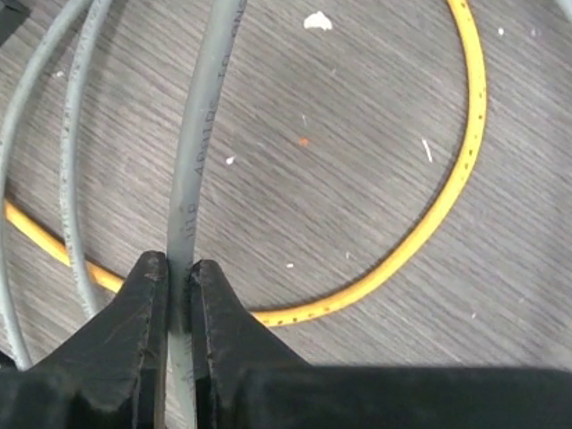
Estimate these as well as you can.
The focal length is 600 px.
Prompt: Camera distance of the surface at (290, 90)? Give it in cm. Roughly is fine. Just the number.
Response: 24

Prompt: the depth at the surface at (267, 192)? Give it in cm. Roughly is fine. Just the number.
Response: 24

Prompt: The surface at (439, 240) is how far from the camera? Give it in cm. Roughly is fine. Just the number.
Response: 25

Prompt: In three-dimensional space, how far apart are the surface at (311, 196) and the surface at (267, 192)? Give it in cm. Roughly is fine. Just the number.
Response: 2

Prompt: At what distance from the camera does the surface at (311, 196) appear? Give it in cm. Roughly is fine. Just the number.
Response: 25

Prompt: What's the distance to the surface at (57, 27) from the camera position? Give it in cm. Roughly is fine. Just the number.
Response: 22

